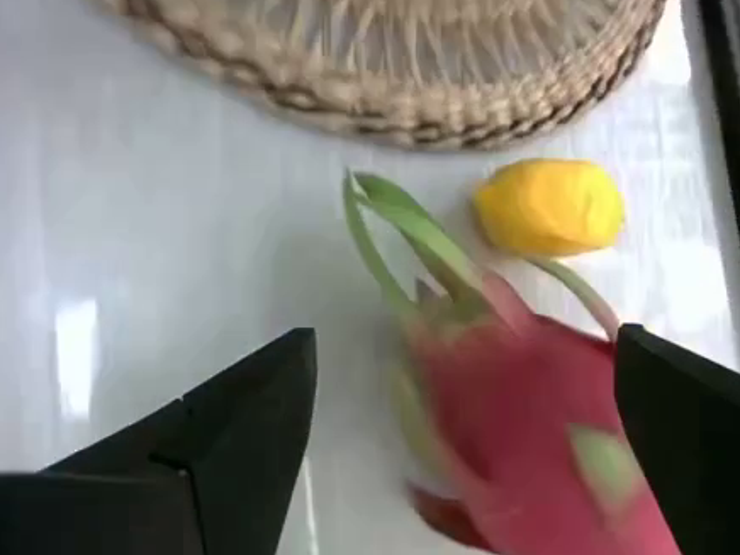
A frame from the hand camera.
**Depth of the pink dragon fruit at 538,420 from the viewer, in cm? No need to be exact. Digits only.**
17

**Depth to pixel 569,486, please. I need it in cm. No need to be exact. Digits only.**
16

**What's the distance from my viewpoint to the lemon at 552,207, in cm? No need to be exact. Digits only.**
22

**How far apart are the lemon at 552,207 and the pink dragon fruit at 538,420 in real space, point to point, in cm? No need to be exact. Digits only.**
9

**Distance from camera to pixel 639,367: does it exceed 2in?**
yes

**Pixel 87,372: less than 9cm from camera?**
no

